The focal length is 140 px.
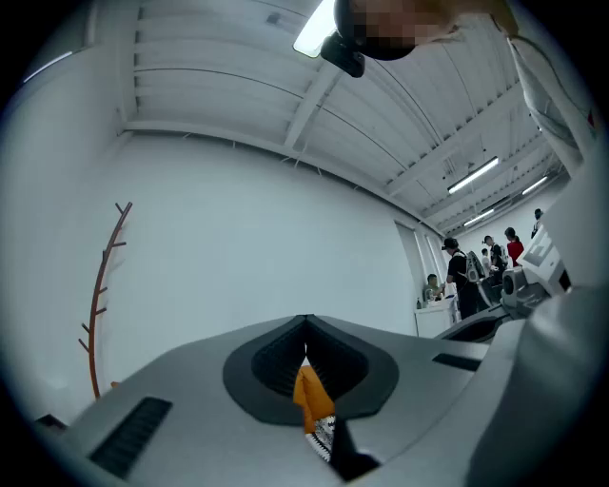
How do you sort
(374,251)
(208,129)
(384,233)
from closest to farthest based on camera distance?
(208,129), (374,251), (384,233)

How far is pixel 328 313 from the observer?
3.494ft

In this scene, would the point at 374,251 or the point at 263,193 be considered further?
the point at 374,251

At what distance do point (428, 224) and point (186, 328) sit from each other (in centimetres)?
463.5

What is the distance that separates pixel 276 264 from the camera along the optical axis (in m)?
1.017

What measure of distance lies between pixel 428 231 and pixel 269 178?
423.4 cm

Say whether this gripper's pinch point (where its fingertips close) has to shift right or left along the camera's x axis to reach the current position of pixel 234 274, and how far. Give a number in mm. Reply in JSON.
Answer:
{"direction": "left", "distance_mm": 455}

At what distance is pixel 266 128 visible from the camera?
1190 millimetres

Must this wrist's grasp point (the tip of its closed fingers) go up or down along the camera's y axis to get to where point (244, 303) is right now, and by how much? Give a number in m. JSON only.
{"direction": "down", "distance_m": 0.322}

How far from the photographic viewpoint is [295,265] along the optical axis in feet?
3.562

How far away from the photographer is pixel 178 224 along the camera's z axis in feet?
2.558

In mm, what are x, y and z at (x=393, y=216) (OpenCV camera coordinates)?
(1602, -496, 2310)

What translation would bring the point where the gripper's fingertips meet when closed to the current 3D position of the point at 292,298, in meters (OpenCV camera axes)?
(-0.090, 0.334, 0.872)

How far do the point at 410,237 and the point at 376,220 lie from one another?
1.516m

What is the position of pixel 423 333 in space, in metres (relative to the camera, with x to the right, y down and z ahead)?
(1.604, 1.202, 1.401)

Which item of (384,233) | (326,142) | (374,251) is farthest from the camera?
(384,233)

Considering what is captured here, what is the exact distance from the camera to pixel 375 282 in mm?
1456

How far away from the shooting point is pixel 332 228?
1426mm

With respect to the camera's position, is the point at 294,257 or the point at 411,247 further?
the point at 411,247

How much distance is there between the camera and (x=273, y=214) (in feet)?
3.811

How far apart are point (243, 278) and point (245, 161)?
1105 millimetres

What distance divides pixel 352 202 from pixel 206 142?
1.827m

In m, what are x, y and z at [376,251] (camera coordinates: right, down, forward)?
(0.889, 0.095, 1.658)

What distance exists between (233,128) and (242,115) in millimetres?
154

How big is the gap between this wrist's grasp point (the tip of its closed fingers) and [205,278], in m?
0.910

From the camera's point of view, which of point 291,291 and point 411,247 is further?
point 411,247

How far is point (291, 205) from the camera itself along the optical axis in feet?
4.218
